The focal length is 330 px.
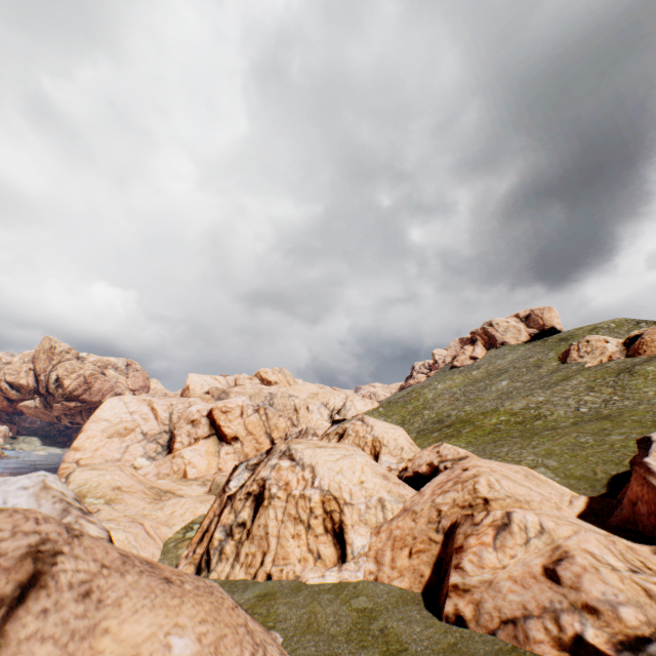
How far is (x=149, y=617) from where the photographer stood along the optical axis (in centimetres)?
629

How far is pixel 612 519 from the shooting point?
11.5 metres

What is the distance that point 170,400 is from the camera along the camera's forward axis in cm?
7931

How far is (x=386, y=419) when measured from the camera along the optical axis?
7338 centimetres

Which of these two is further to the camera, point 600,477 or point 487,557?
point 600,477

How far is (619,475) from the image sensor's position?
18812 millimetres

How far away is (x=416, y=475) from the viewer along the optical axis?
816 inches

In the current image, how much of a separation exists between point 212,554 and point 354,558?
25.7 feet

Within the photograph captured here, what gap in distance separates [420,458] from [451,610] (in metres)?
13.7

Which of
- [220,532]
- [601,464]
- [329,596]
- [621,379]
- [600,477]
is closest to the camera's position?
[329,596]

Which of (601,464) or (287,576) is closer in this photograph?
(287,576)

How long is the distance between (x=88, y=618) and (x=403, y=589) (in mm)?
9412

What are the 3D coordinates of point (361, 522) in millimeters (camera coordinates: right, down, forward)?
(1506, 8781, 14828)

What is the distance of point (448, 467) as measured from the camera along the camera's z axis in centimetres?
1825

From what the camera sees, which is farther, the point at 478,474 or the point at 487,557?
the point at 478,474

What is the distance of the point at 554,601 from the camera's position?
7402 mm

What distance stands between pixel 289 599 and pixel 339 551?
10.5 ft

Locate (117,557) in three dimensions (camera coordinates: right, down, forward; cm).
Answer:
(-456, 495, 709)

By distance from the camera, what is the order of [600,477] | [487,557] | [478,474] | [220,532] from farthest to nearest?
[600,477], [220,532], [478,474], [487,557]

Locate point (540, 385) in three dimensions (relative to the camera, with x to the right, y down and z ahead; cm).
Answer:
(3947, 1075, 6088)

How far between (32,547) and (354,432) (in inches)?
1135

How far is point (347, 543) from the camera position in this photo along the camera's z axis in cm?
1426

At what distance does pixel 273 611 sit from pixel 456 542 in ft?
21.6
